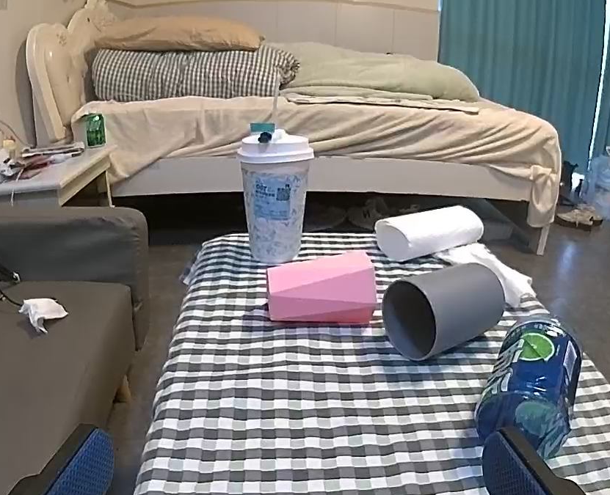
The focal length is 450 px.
How far are the grey cup @ (x=441, y=308) and the pink faceted cup @ (x=320, y=295) from each other, in centimetres?
10.9 centimetres.
Checking: how far is the pink faceted cup @ (x=320, y=295) from my camera right now, in centimetres?
40.0 centimetres.
Who's closer to the camera, the white paper roll @ (x=430, y=232) or the grey cup @ (x=441, y=308)?
The grey cup.
What's the camera's distance to pixel (x=200, y=474), in centimetres?
25.6 centimetres.
Checking: how far is the tall lidded white cup @ (x=274, y=200) from the white paper roll @ (x=430, y=232), in centimetres?
20.1 centimetres.
